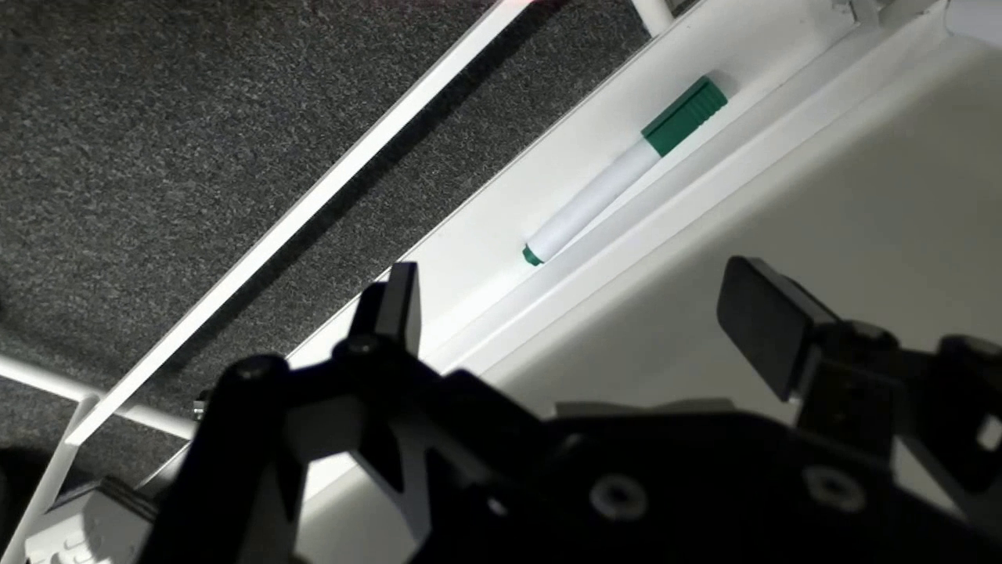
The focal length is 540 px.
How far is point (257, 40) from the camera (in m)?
0.829
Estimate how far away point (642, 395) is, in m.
0.572
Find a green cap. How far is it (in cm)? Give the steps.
Pixel: (690, 110)
Edge pixels: (650, 144), (717, 87)
Size in pixels = sqrt((717 - 650)^2 + (144 - 87)^2) = 88 px
True size ≈ 4.4 cm
Depth = focal length * true size / size in pixels = 540 * 4.4 / 88 = 27.0 cm
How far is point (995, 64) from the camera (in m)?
0.491
